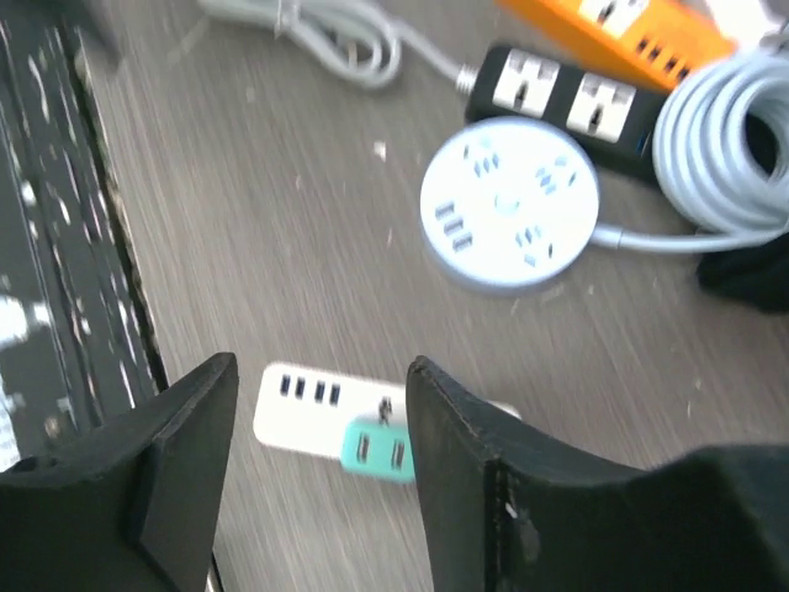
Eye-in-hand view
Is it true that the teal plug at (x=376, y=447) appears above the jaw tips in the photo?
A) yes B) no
B) no
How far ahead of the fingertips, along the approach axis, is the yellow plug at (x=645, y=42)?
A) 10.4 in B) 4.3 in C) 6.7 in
A) 10.4 in
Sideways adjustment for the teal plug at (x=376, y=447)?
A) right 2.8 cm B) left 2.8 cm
A) right 2.8 cm
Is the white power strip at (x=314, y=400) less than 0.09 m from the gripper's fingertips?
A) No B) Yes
A) No
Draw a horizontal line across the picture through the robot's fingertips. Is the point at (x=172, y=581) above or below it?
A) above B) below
B) below
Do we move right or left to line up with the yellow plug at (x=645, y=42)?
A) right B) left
A) right
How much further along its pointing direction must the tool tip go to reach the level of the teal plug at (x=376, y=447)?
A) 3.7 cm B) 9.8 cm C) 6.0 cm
A) 3.7 cm
